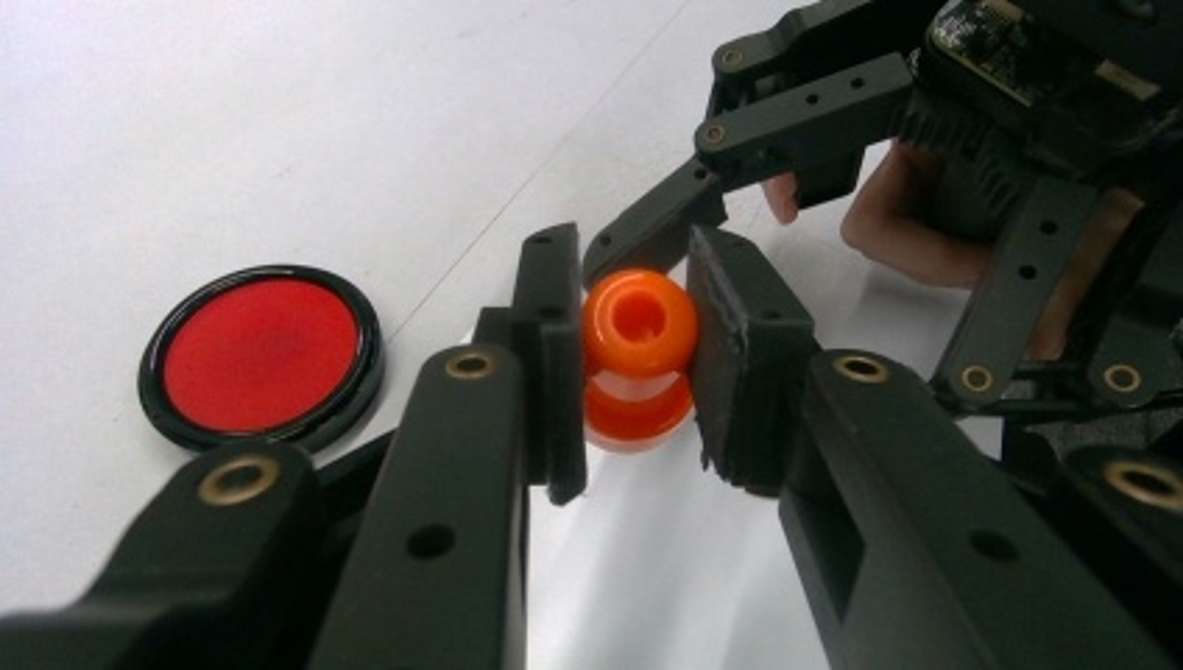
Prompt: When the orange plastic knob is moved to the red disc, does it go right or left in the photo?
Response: Left.

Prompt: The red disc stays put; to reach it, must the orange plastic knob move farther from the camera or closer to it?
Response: Farther.

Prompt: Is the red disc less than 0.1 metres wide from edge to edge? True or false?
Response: True.

